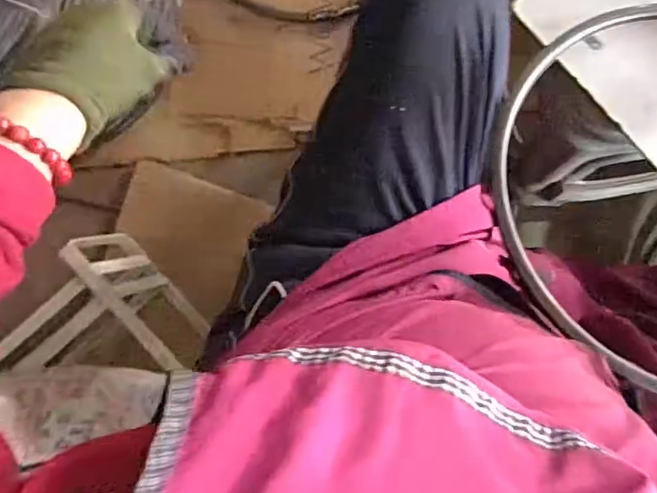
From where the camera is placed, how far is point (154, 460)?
173 millimetres

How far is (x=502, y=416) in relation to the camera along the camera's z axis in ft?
0.775

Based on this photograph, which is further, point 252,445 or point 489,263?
point 489,263

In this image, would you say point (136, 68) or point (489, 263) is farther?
point (489, 263)

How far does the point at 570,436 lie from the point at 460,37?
0.294 metres

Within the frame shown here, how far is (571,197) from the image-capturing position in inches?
30.04

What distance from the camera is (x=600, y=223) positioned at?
84.7cm

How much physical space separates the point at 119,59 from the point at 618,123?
0.465m

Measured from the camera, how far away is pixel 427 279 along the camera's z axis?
0.370 meters

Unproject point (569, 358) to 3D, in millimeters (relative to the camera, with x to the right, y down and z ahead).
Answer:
(154, 71, 336)

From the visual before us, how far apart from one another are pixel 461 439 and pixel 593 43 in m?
0.477

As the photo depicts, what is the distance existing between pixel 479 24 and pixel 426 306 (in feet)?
0.744

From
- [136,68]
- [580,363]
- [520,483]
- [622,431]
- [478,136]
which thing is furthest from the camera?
[478,136]

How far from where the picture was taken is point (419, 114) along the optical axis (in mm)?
416

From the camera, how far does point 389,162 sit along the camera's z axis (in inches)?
16.81

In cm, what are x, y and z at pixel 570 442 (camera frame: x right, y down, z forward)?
(10.6, 8.5, 23.3)

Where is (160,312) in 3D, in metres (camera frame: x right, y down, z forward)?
(-0.249, 0.100, 0.950)

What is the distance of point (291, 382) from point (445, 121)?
0.277 metres

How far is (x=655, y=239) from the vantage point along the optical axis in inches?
31.47

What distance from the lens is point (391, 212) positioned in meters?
0.436

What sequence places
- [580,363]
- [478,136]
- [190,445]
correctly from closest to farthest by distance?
[190,445] → [580,363] → [478,136]

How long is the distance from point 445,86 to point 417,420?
0.280 metres
